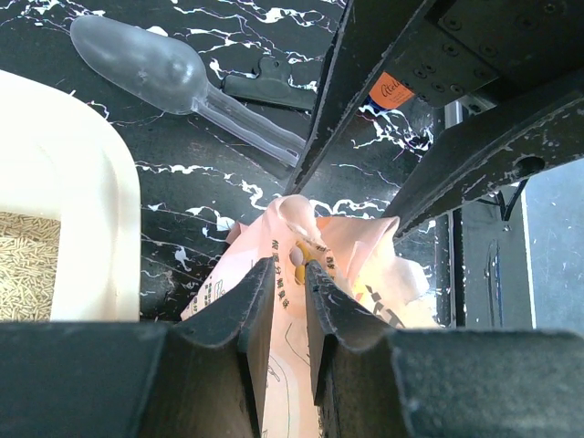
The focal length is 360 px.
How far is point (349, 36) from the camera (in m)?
0.109
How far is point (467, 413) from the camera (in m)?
0.029
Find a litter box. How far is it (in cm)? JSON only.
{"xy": [67, 169], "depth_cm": 18.5}
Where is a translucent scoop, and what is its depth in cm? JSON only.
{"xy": [157, 67], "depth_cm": 29.4}
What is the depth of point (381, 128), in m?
0.429
